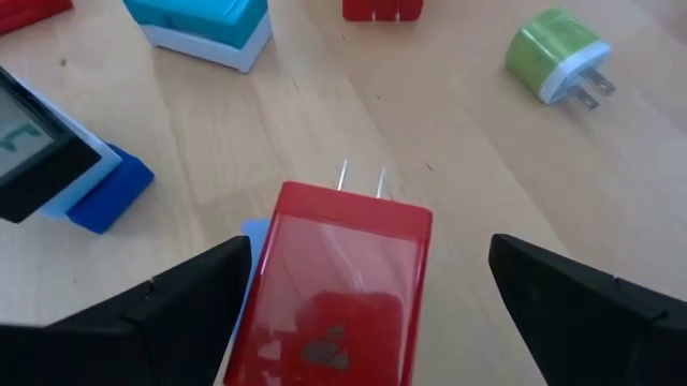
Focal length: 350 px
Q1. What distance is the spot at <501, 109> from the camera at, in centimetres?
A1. In camera coordinates, the spot at <501, 109> has a depth of 18 centimetres.

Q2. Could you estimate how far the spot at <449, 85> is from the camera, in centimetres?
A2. From the lens, the spot at <449, 85> is about 19 centimetres away.

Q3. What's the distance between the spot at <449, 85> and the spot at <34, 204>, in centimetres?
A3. The spot at <449, 85> and the spot at <34, 204> are 19 centimetres apart.

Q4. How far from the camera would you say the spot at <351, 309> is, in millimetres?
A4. Measured from the camera, the spot at <351, 309> is 86 millimetres away.

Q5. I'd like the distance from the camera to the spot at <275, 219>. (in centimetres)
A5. From the lens, the spot at <275, 219> is about 9 centimetres away.

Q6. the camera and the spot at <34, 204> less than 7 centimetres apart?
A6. No.

